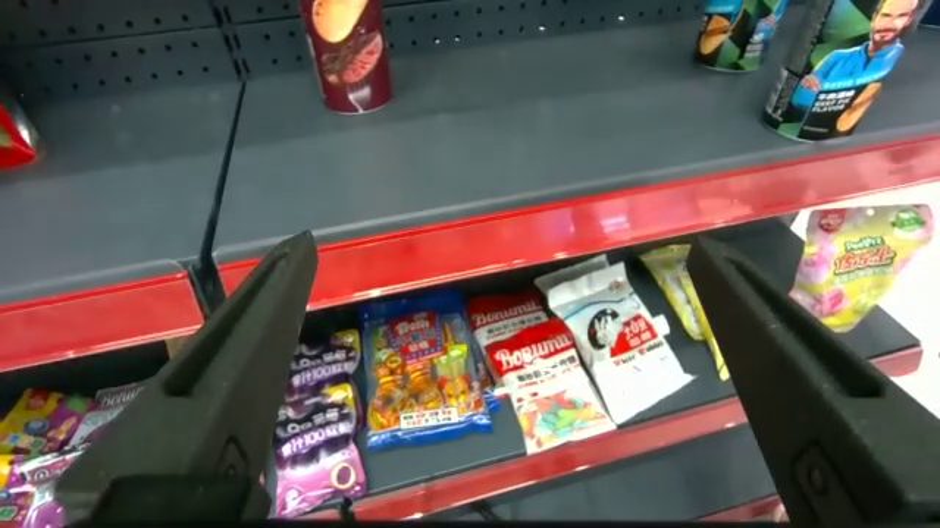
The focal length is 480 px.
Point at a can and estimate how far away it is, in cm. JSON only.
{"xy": [344, 74], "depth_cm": 41.0}
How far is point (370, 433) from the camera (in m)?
0.619
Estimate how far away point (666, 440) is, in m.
0.674
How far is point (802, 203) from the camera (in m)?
0.370
